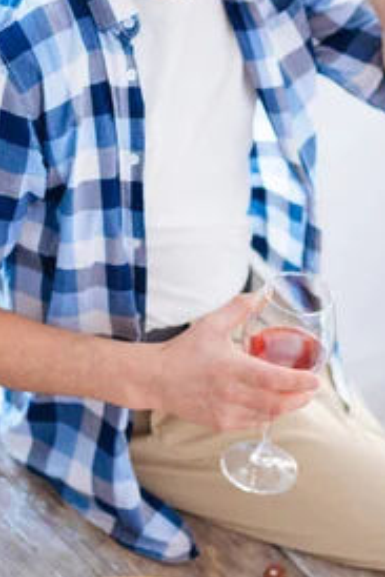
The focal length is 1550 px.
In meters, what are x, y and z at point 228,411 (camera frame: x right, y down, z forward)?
(0.04, 0.14, 1.72)

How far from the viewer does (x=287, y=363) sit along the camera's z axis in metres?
1.67

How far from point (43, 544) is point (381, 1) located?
0.80 m

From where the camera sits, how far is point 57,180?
179 cm

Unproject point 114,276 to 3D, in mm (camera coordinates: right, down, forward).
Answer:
(-94, -14, 1870)

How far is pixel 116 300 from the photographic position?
1884mm

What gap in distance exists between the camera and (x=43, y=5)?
68.5 inches

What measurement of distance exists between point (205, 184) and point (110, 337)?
0.76ft

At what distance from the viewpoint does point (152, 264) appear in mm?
1955

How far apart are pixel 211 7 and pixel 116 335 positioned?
0.42 meters

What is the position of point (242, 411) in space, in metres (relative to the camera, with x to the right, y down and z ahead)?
(0.06, 0.14, 1.72)

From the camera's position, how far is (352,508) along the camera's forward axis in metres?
1.99

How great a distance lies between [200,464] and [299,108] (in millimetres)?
485

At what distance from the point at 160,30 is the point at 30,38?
0.69ft

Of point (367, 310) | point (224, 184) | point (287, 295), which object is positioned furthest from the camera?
point (367, 310)

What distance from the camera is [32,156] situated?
1.73 meters

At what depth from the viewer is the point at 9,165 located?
1.72 metres

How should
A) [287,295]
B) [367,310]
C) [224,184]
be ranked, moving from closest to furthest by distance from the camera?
[287,295] < [224,184] < [367,310]

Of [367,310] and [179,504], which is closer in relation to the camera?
[179,504]

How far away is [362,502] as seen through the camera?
2.00 metres

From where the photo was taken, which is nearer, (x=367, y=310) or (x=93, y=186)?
(x=93, y=186)

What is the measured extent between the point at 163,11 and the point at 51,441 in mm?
563
